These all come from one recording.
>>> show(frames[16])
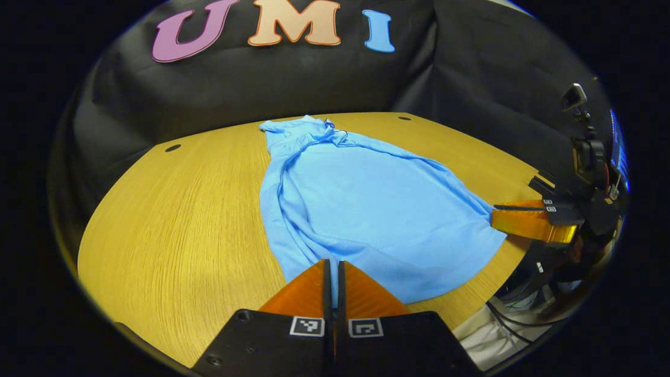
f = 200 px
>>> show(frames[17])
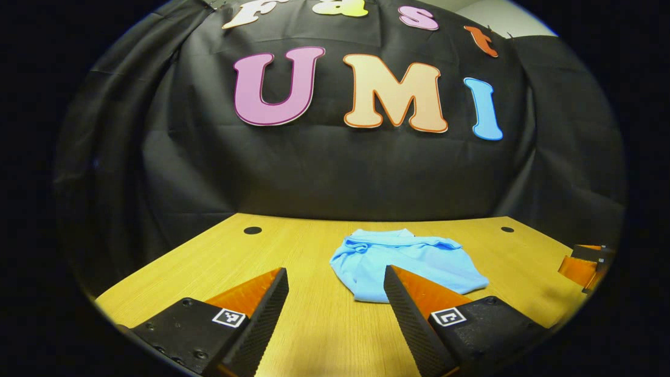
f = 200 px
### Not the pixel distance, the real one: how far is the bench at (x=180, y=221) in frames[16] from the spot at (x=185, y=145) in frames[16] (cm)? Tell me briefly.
approx 39.5 cm

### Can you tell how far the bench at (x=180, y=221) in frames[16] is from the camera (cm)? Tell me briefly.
Looks like 17.8 cm.

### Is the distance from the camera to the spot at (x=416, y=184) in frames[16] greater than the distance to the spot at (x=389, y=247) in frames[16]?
Yes.

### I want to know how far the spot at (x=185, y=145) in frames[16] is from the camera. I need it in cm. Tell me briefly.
Depth: 42.7 cm.

